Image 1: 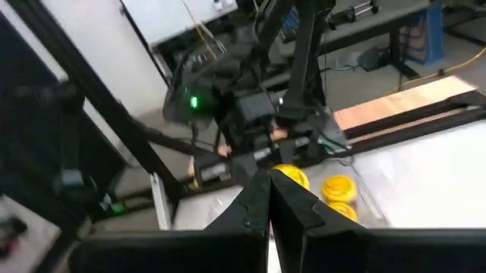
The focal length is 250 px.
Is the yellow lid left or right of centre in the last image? right
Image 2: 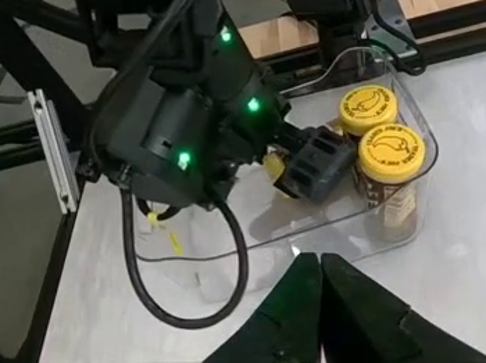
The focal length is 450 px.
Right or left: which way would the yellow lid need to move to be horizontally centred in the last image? left
